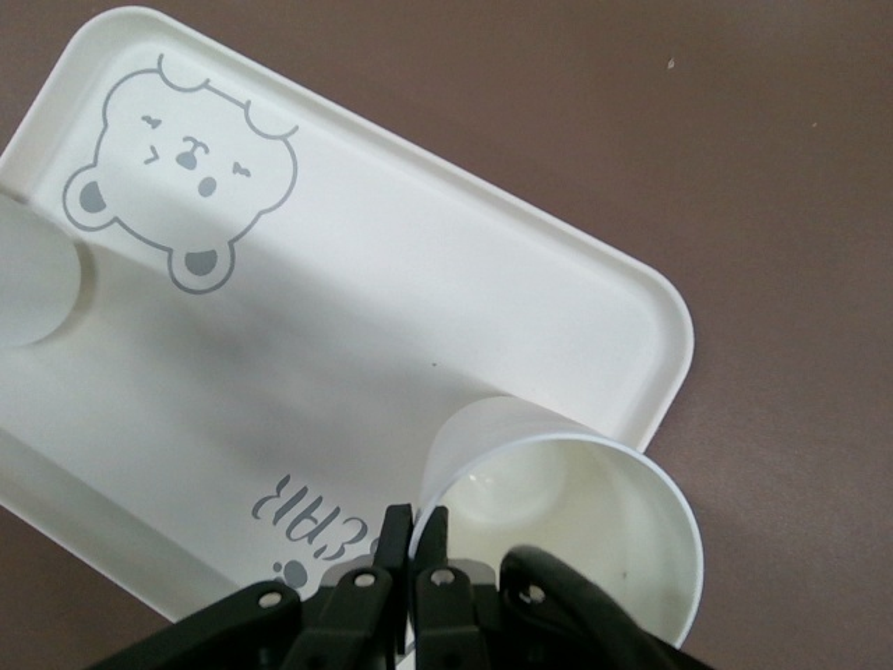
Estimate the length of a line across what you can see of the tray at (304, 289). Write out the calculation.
Physical span: about 22.5 cm
Opposite edges: (163, 614), (407, 142)
Apparent span = sqrt((407 - 163)^2 + (614 - 142)^2) = 531 px
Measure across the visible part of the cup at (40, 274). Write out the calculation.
Physical span: about 5.6 cm
Opposite edges: (40, 217), (40, 338)
Apparent span = 338 - 217 = 121 px
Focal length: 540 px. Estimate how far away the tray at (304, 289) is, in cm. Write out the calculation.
Distance = focal length * physical span / apparent span = 540 * 22.5 / 531 = 22.9 cm
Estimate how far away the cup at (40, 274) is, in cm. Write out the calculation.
Distance = focal length * physical span / apparent span = 540 * 5.6 / 121 = 25.0 cm
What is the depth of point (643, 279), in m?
0.221
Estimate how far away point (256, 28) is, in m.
0.254
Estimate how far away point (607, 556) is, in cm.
17.7
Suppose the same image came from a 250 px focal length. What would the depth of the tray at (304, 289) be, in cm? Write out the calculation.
Distance = focal length * physical span / apparent span = 250 * 22.5 / 531 = 10.6 cm
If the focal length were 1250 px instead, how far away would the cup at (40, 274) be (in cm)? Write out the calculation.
Distance = focal length * physical span / apparent span = 1250 * 5.6 / 121 = 57.9 cm
